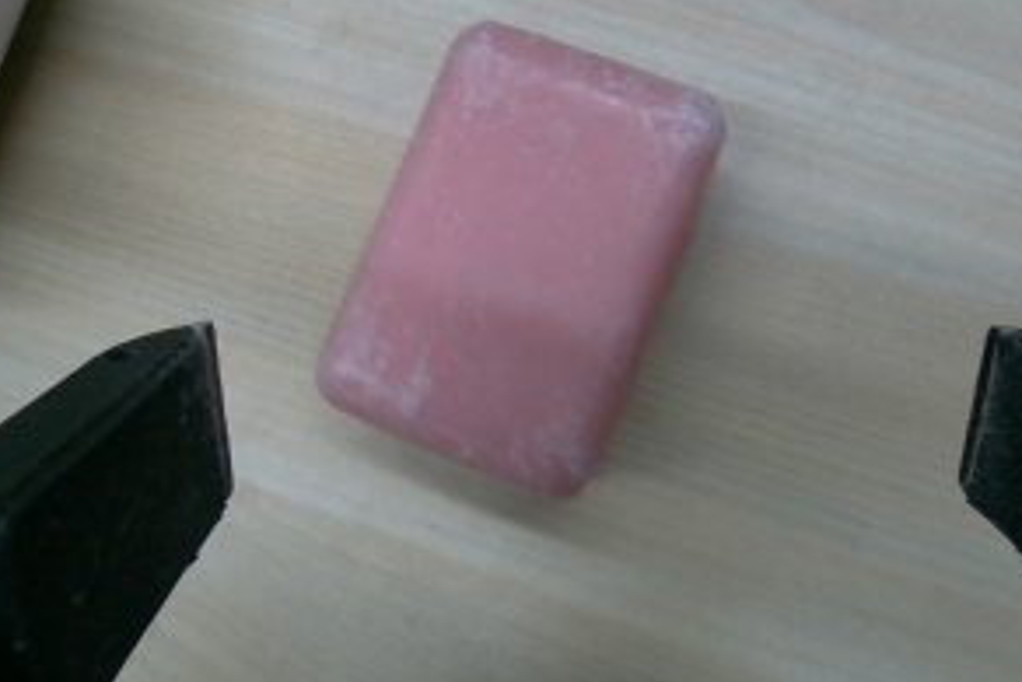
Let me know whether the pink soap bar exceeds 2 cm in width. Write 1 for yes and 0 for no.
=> 1
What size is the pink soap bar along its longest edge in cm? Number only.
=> 7.4
